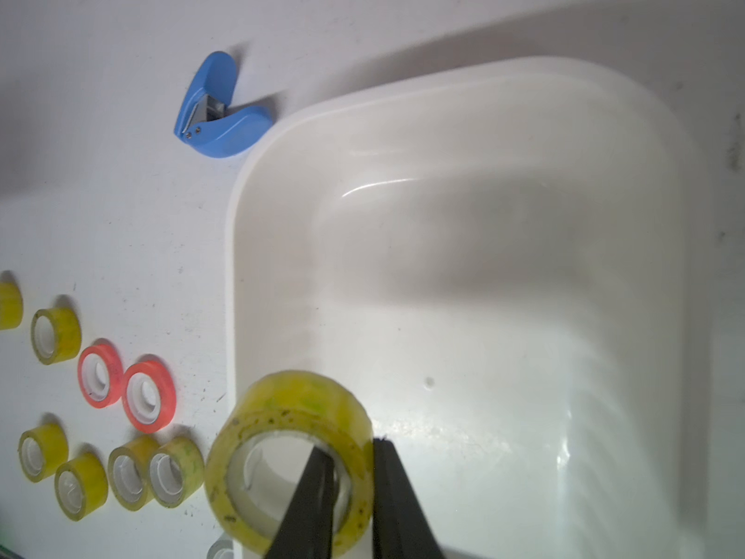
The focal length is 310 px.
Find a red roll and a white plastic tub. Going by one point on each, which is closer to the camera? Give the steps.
Red roll: at (148, 400), depth ≈ 26.4 cm
White plastic tub: at (468, 224), depth ≈ 16.2 cm
Compare the depths: 16.2 < 26.4
Closer: white plastic tub
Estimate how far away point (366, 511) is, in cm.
8.2
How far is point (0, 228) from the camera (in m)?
0.335
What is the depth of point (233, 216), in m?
0.141
